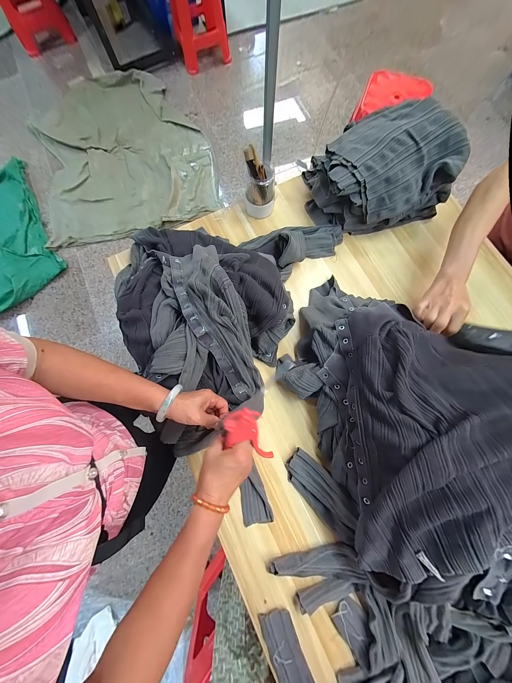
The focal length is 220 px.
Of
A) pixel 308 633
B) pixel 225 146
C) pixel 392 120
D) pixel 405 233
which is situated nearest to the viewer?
pixel 308 633

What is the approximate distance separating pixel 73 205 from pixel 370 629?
89.64 inches

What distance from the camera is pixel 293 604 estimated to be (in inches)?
17.32

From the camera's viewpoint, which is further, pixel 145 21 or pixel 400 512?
pixel 145 21

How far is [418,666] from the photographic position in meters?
0.395

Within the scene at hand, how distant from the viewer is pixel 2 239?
134.4 centimetres

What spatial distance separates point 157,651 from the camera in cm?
23.9

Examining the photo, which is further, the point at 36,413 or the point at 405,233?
the point at 405,233

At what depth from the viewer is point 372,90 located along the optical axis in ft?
3.582

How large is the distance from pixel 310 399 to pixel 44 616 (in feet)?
1.574

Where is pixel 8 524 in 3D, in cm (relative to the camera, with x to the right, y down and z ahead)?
(-20.4, 15.0, 17.7)

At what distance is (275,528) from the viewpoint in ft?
1.554

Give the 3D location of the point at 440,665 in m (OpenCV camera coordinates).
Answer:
(0.339, 0.595, 0.395)

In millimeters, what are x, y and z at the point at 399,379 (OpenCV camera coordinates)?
(248, 66, 373)

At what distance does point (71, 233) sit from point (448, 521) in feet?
6.747

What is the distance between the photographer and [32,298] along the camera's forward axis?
1.294m

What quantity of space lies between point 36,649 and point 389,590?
20.17 inches

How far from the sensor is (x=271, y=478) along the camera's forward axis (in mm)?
495

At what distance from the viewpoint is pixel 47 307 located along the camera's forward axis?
1310mm

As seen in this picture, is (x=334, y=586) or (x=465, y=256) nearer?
(x=334, y=586)

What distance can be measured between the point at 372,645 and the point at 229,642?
0.376m

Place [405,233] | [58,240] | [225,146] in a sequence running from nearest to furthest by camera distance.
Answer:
[405,233], [58,240], [225,146]

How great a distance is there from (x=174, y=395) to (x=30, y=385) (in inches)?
7.01
